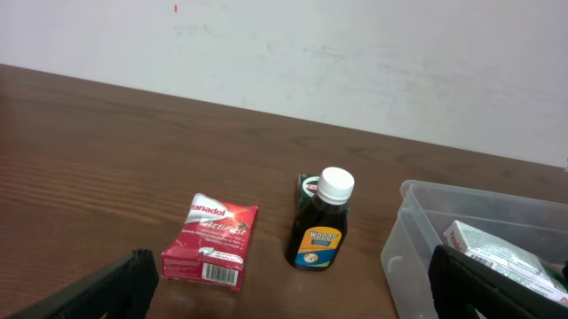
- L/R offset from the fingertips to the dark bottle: 32 mm to the right.
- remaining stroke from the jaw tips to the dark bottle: 137 mm.
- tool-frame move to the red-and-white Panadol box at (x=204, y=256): 69 mm to the left, 110 mm down and 113 mm forward.
